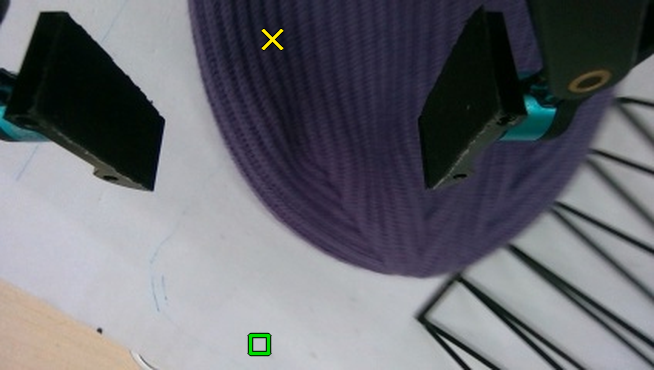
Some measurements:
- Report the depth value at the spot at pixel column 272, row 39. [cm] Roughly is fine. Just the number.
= 14
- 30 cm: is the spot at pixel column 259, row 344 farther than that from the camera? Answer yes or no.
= No.
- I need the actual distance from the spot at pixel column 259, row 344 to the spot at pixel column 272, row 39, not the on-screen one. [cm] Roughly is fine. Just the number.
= 16
